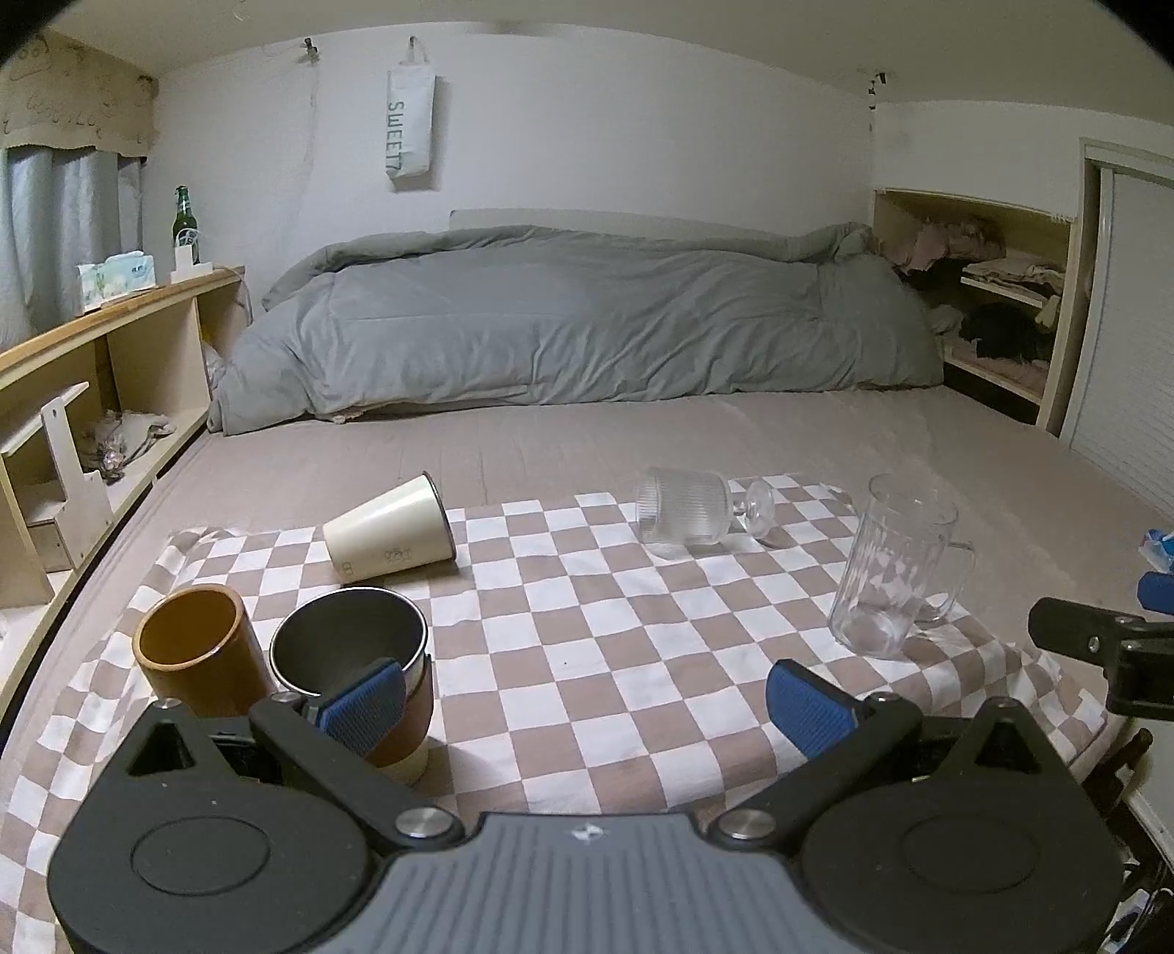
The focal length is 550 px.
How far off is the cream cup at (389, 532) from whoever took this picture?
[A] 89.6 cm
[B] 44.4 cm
[B] 44.4 cm
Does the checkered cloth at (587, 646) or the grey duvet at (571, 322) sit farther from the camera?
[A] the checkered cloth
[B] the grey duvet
[B] the grey duvet
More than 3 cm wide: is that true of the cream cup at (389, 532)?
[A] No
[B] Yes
[B] Yes
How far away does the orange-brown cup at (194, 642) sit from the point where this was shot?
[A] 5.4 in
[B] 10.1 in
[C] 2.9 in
[B] 10.1 in
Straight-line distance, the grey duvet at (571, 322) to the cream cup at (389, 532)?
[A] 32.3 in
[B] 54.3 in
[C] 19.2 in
[A] 32.3 in
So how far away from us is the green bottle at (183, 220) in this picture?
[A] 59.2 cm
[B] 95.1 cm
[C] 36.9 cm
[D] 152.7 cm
[B] 95.1 cm
